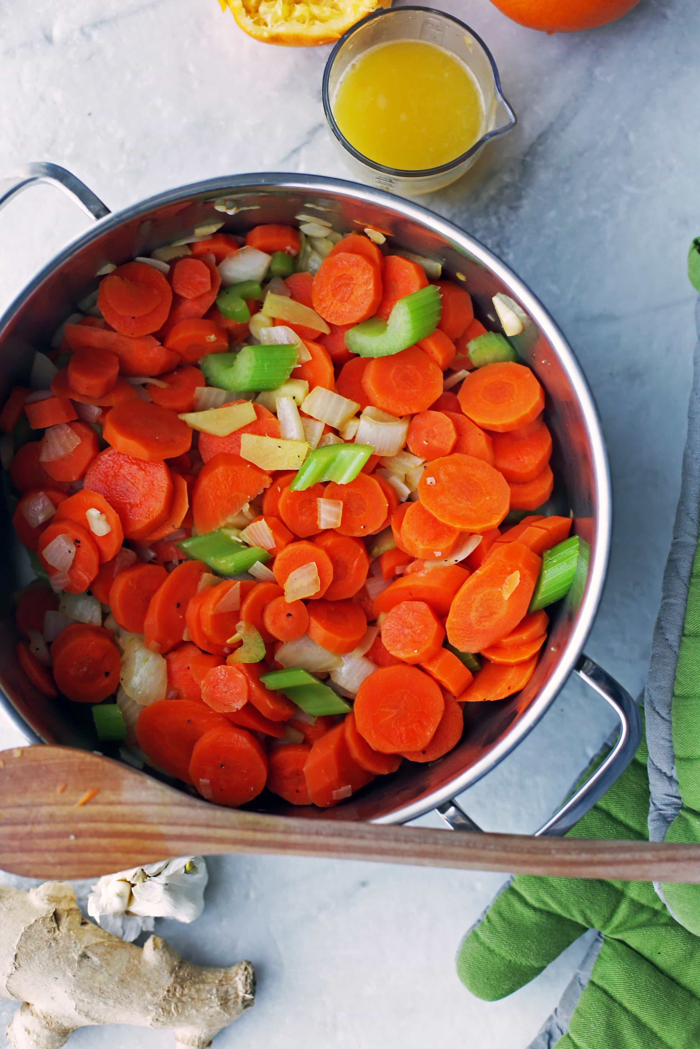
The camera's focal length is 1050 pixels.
**Question:** If I'm looking through this camera, how far away is the glass measuring cup, in cm? A rough figure will do. Reply in plain English.
**Answer:** About 47 cm.

**Question:** What would a ruler say the green celery stalk piece at pixel (250,367) is, lengthwise, in cm? A rough figure will do. Reply in plain English.
**Answer:** It comes to about 4 cm.

**Question:** How much length does the chopped white onion at pixel (307,656) have, in cm? A rough figure will do. Reply in plain English.
**Answer:** Estimated 3 cm.

**Question:** What gripper opening do I need for the green celery stalk piece at pixel (250,367), in cm? A rough figure will do. Reply in plain English.
**Answer:** Close to 2 cm.

**Question:** is the sliced carrot at pixel (493,598) over 1.3 cm wide
(Y/N)
**Answer:** Y

**Question:** Not the length, the width: how wide is the glass measuring cup, in cm? A rough figure will do. Reply in plain English.
**Answer:** Looks like 8 cm.

